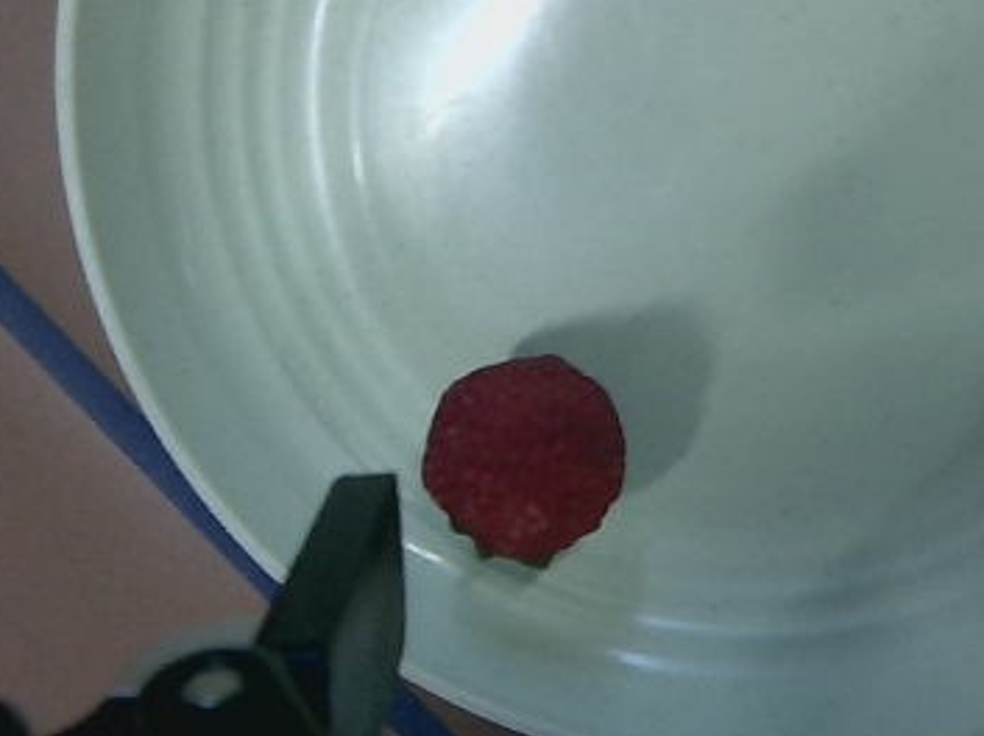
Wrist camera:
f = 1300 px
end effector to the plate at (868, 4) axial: 4.4 cm
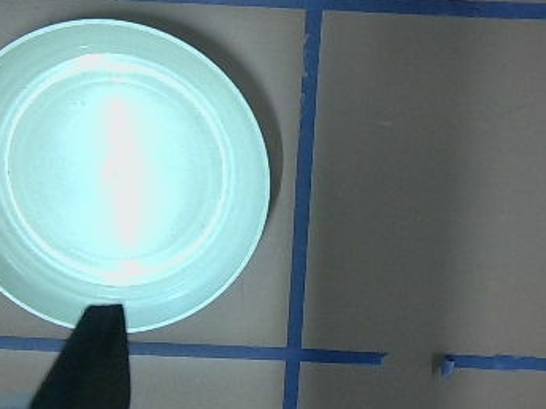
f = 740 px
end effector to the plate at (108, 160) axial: 30.1 cm
